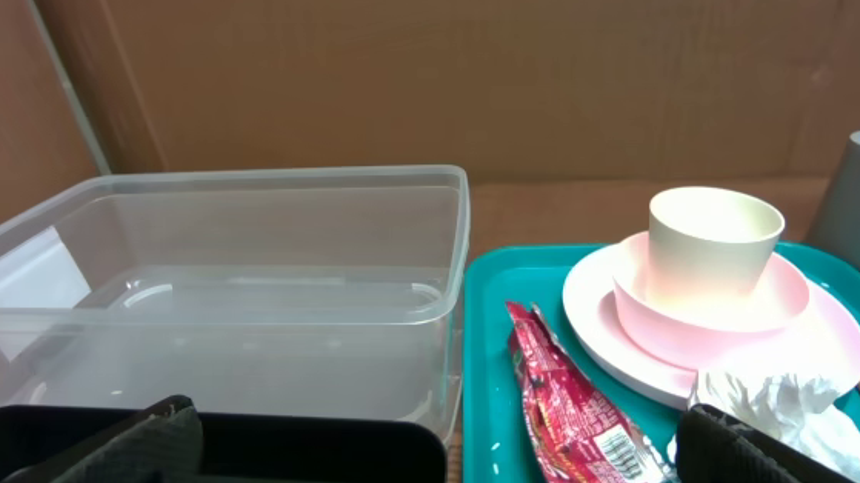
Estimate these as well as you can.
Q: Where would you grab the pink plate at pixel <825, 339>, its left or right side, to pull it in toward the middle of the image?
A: Left.
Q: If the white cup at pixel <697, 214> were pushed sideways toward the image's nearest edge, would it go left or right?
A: Right.
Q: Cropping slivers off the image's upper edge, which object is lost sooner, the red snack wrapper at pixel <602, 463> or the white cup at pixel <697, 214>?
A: The white cup.
